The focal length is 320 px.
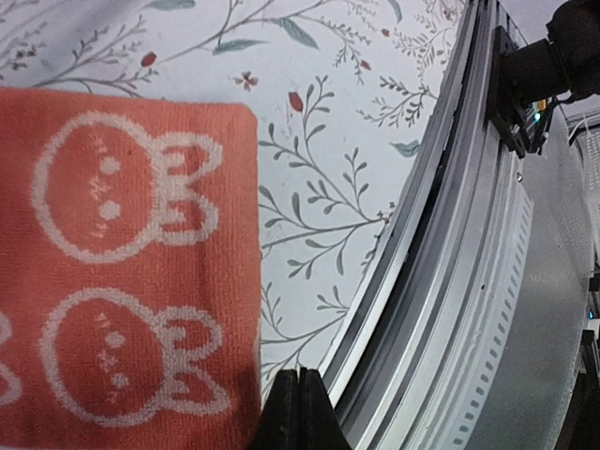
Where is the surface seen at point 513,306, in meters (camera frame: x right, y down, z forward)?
(0.190, 0.075, 0.230)

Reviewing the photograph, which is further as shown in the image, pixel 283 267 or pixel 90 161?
pixel 283 267

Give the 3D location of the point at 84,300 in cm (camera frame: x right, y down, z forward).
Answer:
(-6.7, 2.5, 8.3)

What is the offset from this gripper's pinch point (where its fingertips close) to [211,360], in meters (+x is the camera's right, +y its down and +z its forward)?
(-0.028, -0.006, 0.001)

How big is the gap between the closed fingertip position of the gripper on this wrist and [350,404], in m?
0.091

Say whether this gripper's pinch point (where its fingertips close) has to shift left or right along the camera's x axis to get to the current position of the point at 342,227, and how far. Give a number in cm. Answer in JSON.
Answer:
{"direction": "right", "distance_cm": 2.1}

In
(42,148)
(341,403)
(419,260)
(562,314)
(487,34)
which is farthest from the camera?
(562,314)

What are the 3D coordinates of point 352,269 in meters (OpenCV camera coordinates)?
(0.027, 0.023, 0.150)

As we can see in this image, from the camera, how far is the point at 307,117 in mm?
147

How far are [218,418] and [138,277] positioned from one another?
55mm

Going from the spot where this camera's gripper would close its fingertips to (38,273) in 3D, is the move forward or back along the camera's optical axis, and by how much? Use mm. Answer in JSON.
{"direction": "back", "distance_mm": 18}

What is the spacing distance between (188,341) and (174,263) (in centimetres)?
2.6

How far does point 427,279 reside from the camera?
18.1cm

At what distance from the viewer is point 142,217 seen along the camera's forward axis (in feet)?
0.308

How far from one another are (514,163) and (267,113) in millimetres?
249

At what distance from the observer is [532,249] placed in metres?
0.262

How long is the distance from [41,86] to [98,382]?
0.365 ft

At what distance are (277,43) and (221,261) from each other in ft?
0.368

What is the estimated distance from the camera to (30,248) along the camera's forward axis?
0.246 feet

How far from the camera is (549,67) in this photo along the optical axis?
221 mm

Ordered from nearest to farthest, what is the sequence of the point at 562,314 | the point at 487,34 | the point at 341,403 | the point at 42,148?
the point at 42,148 < the point at 341,403 < the point at 487,34 < the point at 562,314

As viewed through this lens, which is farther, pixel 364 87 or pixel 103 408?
pixel 364 87

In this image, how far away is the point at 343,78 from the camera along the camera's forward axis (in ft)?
0.531

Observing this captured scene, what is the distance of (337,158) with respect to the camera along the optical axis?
0.502ft

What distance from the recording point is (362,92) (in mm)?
168

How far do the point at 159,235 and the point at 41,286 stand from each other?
0.142 ft

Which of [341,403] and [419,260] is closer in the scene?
[341,403]
